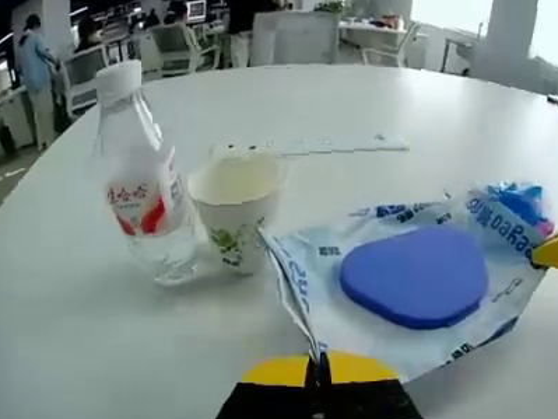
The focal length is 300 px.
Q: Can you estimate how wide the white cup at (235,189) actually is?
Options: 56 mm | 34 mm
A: 56 mm
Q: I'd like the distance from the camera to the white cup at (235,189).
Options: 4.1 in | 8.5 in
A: 8.5 in
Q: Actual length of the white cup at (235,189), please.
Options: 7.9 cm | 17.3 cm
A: 7.9 cm
